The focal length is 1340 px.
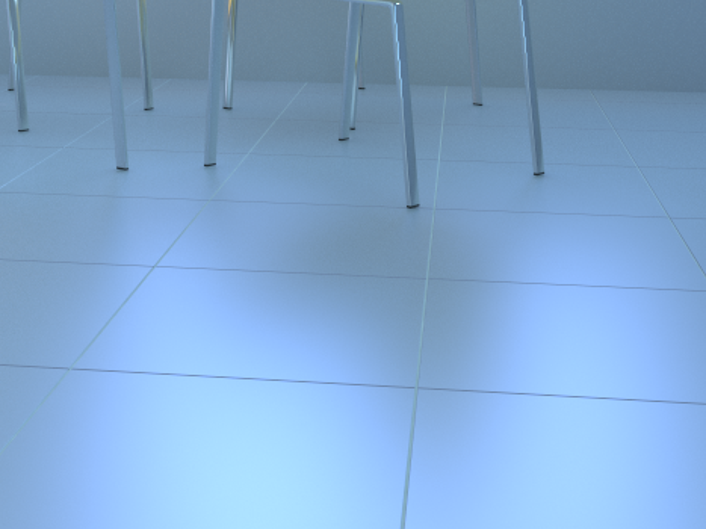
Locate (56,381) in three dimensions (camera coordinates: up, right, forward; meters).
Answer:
(-0.12, -0.29, 1.32)

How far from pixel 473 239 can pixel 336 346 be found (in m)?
0.51

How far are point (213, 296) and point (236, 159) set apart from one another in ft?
2.78

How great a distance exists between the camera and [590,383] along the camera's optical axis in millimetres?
1362

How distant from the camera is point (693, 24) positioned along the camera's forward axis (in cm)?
329

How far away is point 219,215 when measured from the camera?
2010mm

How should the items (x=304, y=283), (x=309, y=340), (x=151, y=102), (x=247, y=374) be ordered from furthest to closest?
(x=151, y=102) > (x=304, y=283) > (x=309, y=340) > (x=247, y=374)

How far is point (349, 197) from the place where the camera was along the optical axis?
7.04ft

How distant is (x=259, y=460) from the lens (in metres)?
1.16

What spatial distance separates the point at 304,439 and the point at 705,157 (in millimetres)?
1528

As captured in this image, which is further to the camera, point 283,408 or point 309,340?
point 309,340

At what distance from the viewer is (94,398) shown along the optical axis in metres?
1.28

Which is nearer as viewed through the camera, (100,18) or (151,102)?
(151,102)

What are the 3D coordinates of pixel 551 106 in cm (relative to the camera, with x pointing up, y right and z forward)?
(36, 45, 308)

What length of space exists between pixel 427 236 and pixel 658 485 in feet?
2.71

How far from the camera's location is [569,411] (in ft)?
4.22

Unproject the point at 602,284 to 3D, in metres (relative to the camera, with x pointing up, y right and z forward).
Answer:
(-0.03, 0.31, 1.70)

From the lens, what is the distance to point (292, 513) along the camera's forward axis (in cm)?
106

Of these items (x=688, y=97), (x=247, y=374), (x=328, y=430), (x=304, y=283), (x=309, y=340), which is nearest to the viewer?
(x=328, y=430)

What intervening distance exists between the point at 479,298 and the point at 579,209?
52 centimetres

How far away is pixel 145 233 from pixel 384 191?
18.2 inches

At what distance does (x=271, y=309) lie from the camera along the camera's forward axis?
1569 millimetres

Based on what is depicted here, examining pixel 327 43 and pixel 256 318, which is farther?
pixel 327 43
